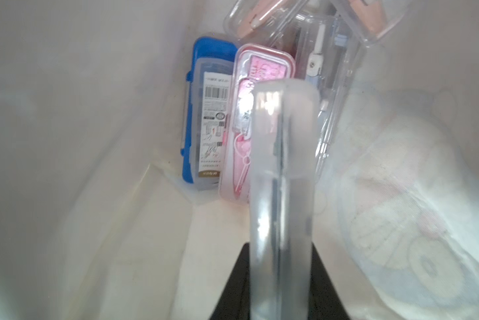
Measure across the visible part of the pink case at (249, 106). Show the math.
Physical size ≈ 14.2 cm
Edges: (219, 194), (270, 48)
Size in pixels = √((270 - 219)² + (194 - 48)²) = 155 px
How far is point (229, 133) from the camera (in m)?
0.202
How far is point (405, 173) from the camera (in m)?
0.144
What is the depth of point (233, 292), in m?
0.070
